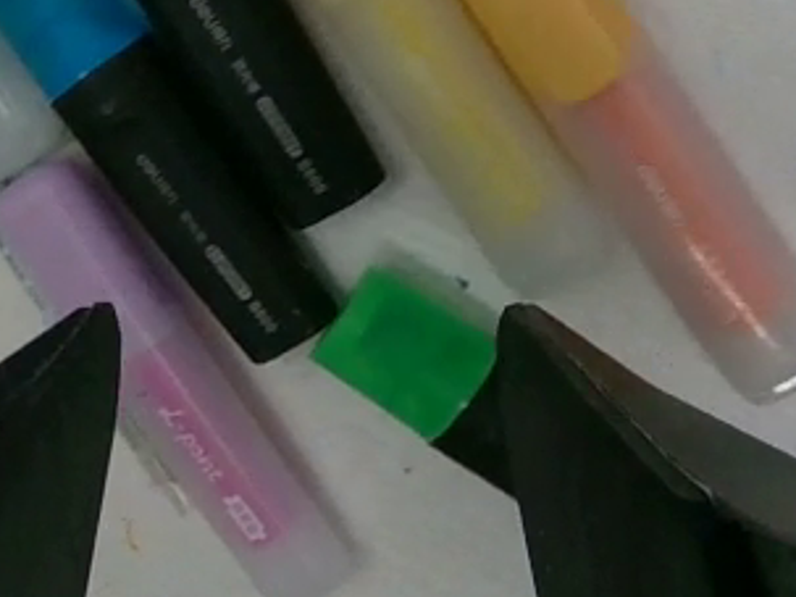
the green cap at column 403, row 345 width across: 3 centimeters
